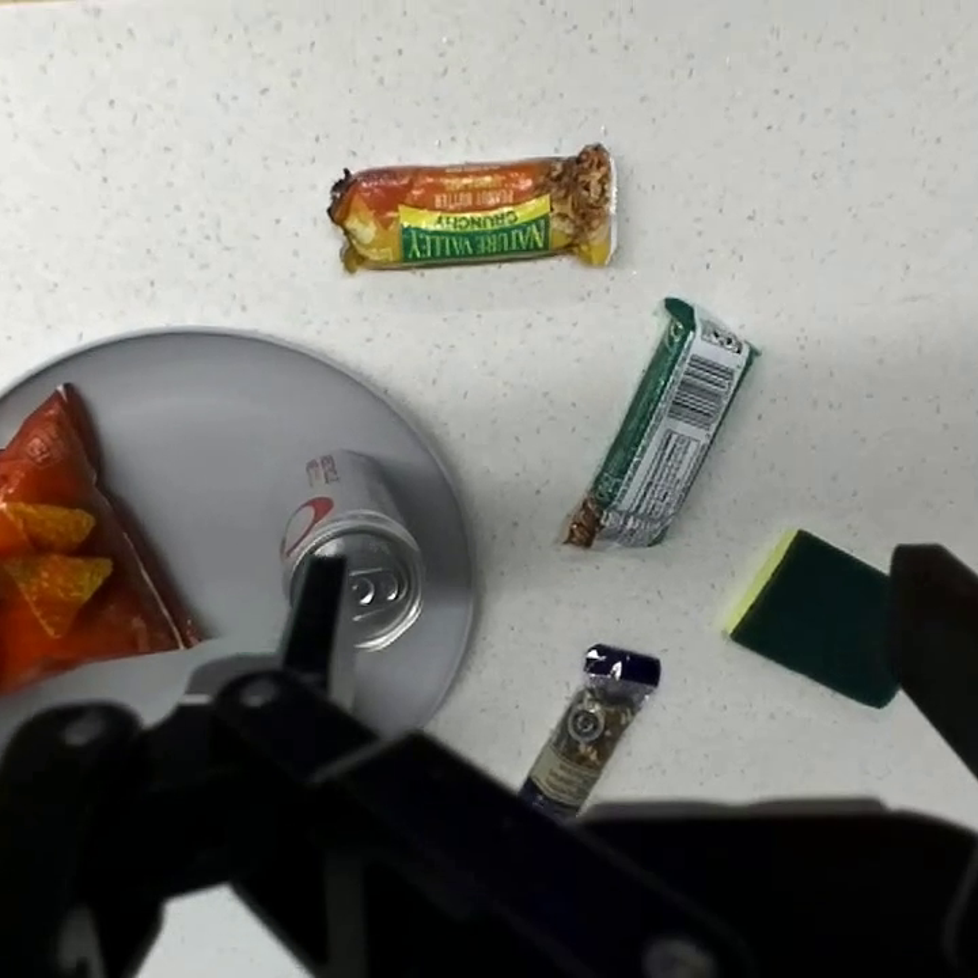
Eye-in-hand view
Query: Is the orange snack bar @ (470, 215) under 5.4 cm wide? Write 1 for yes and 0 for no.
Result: 1
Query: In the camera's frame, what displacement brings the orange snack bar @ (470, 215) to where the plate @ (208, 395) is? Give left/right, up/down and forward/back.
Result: 12.0 cm left / 7.7 cm down / 2.4 cm forward
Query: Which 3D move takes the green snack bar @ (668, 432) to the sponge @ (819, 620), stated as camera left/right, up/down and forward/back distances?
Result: 9.7 cm right / 10.0 cm down / 6.0 cm forward
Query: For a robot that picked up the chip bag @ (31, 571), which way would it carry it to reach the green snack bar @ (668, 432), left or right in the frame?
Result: right
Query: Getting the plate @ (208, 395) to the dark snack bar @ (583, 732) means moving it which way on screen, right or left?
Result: right
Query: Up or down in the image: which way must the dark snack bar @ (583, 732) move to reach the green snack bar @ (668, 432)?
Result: up
